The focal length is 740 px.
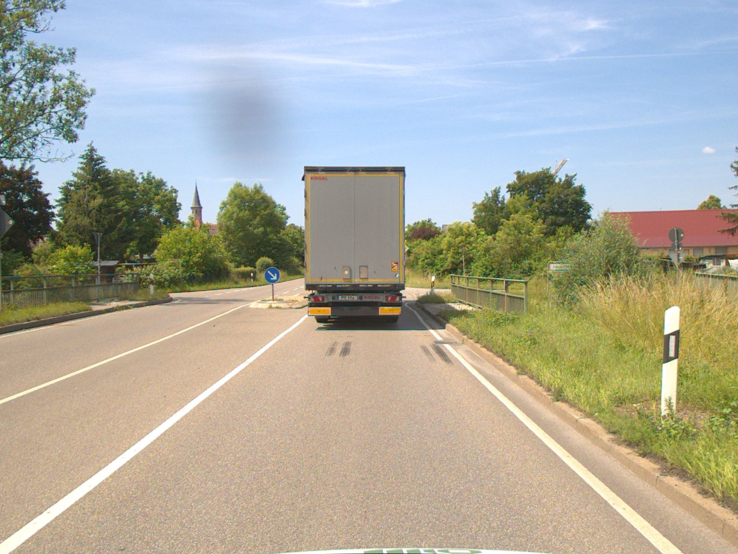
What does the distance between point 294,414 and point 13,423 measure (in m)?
2.80

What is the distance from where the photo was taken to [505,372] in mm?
11378

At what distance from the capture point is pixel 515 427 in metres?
7.45

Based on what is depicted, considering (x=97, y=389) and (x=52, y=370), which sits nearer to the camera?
(x=97, y=389)

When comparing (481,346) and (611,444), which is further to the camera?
(481,346)

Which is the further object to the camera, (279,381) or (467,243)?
(467,243)

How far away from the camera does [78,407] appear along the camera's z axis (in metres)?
8.43

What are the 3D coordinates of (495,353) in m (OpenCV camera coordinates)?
(2.15, 1.25, 12.66)

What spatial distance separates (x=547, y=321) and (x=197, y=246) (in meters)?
45.3

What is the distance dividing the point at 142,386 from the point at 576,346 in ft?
21.0

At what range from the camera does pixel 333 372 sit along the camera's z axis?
11321 mm

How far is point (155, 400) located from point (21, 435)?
1.85m

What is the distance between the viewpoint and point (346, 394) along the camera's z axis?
366 inches

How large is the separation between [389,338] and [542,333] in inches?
161

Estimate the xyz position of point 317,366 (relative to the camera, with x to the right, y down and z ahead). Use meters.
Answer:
(-0.82, 1.36, 11.84)

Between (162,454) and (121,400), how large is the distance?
279 centimetres

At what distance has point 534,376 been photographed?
389 inches

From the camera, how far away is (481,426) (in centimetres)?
749

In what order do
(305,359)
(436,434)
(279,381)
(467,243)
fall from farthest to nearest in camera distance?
(467,243) > (305,359) > (279,381) > (436,434)

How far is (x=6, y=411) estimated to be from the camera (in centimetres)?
818

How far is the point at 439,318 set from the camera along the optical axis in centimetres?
2111

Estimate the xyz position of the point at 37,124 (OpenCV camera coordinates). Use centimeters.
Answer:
(-1619, -708, 3666)

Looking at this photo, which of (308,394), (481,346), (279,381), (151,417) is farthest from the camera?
(481,346)
